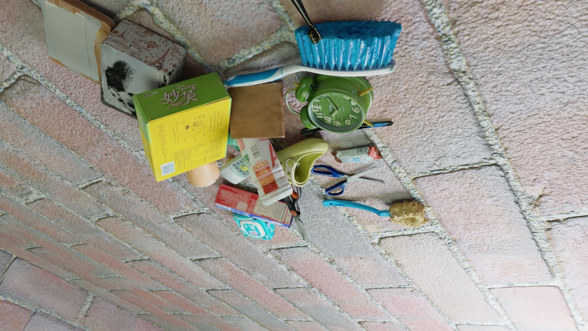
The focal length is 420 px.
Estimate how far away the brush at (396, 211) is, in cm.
101.4
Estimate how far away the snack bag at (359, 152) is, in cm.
87.2
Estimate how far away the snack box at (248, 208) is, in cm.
110.5
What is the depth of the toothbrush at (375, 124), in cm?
82.5
